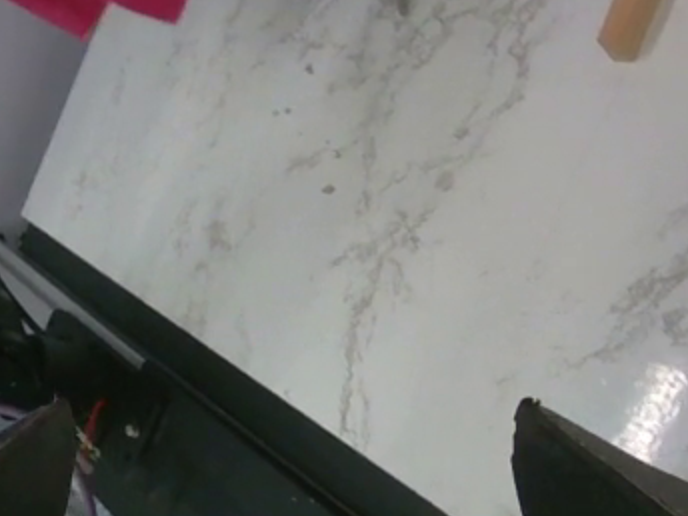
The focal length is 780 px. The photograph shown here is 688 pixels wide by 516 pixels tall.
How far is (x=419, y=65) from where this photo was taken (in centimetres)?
52.0

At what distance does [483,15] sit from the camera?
49.9cm

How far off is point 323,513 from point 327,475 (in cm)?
2.5

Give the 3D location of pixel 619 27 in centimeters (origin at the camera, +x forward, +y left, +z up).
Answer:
(41.2, -13.9, 11.6)

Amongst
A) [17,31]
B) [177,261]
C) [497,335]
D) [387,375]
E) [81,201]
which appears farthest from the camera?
[17,31]

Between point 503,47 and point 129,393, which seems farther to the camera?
point 129,393

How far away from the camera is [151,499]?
1.834ft

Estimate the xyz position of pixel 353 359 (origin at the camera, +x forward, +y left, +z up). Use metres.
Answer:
(0.487, -0.005, -0.063)

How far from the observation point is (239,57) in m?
0.650

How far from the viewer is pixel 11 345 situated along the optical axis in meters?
0.548

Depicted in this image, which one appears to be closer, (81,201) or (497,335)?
(497,335)

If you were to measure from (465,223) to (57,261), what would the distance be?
46.1cm

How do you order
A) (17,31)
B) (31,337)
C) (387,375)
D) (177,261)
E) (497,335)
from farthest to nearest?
(17,31) → (177,261) → (31,337) → (387,375) → (497,335)

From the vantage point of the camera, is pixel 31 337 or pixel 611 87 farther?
pixel 31 337

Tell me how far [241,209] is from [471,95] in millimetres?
199

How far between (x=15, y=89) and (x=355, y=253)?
0.525 meters

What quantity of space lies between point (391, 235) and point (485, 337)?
0.098m

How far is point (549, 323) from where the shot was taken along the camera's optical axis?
0.411 meters

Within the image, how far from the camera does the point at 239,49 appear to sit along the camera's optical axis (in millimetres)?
653

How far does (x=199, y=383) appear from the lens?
578 mm

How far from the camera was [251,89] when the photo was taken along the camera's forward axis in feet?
2.060

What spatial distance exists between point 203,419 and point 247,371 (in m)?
0.051

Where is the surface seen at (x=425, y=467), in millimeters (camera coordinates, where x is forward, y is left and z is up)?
(433, -45, -117)
